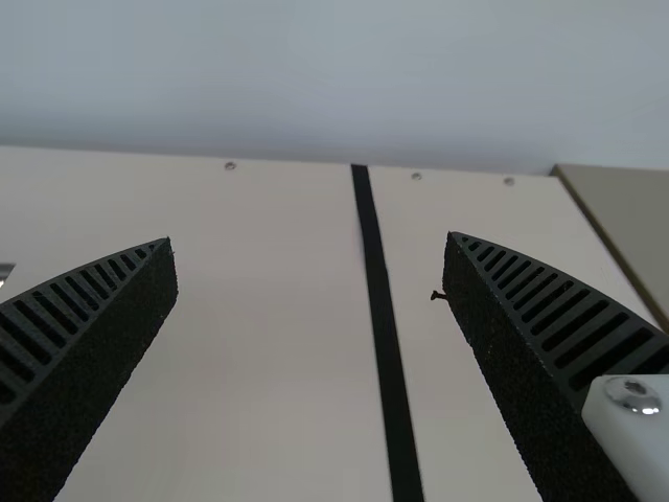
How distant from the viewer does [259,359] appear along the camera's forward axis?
359 mm

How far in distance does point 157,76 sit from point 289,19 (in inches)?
7.16

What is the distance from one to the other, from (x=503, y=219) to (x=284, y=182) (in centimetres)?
28.7

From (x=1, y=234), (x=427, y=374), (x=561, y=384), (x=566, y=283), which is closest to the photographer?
(x=561, y=384)

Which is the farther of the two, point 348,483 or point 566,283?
point 348,483

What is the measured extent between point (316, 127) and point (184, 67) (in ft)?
0.599

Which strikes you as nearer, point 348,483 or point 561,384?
point 561,384

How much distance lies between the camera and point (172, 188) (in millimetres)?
494

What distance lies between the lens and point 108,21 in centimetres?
46.5

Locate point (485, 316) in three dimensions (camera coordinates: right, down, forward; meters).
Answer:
(0.035, 0.015, 0.096)

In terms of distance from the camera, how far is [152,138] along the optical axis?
1.851 ft

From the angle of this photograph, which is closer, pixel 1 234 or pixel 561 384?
pixel 561 384

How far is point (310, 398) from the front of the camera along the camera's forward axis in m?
0.341

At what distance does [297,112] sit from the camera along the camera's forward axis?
55.7 centimetres

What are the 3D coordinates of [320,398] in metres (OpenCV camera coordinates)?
(-0.013, 0.124, 0.342)

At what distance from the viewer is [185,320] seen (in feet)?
1.231

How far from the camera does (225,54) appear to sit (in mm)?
499

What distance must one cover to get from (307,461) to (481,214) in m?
0.368

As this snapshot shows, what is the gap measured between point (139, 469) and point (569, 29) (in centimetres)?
64.3

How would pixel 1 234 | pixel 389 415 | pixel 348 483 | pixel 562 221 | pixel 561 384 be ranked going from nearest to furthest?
pixel 561 384, pixel 348 483, pixel 389 415, pixel 1 234, pixel 562 221

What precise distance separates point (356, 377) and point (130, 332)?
0.287 meters

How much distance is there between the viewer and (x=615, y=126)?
603 millimetres

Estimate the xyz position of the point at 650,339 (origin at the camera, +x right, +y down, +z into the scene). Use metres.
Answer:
(0.055, 0.015, 0.070)
